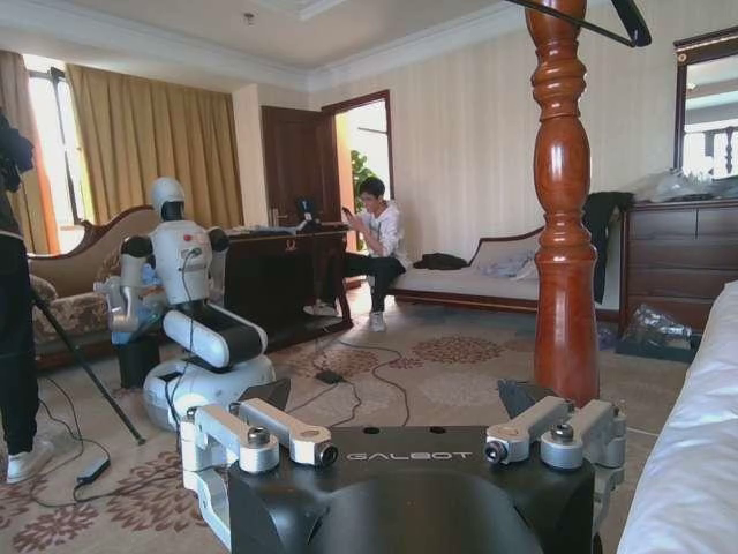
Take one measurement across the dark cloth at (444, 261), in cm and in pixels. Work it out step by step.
Real size ≈ 41.6 cm
Opposite edges: (419, 261), (465, 261)
Size in pixels = 465 - 419 = 46 px
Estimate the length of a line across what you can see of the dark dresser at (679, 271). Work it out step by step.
Real size ≈ 71.0 cm
Opposite edges: (679, 202), (679, 320)
Size in pixels = 320 - 202 = 118 px
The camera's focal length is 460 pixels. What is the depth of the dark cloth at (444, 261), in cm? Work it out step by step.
Distance from the camera = focal length · real size / size in pixels = 460 · 41.6 / 46 = 416.0 cm
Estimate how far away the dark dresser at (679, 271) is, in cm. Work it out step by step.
Distance from the camera = focal length · real size / size in pixels = 460 · 71.0 / 118 = 276.8 cm
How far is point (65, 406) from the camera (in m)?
2.26
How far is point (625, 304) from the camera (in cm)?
294.2
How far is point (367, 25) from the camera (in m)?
3.85
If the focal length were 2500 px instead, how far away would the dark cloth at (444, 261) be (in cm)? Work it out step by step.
Distance from the camera = focal length · real size / size in pixels = 2500 · 41.6 / 46 = 2260.9 cm
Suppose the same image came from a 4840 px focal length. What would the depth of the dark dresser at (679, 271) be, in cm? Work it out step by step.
Distance from the camera = focal length · real size / size in pixels = 4840 · 71.0 / 118 = 2912.2 cm
